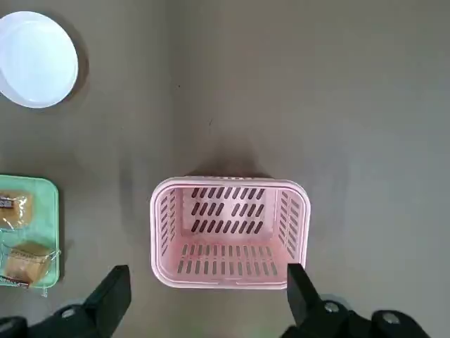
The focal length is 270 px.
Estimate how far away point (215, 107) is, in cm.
58.3
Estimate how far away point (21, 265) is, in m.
0.610
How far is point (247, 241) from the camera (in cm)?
63.2
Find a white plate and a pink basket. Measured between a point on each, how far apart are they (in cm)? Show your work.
White plate: pixel (38, 53), depth ~ 55.4 cm
Pink basket: pixel (226, 232), depth ~ 63.2 cm
Offset in the image plane ~ 54.5 cm
Depth offset = 63.2 - 55.4 = 7.8 cm
Total distance = sqrt(offset in the image plane**2 + depth offset**2) = sqrt(54.5**2 + 7.8**2) = 55.1 cm
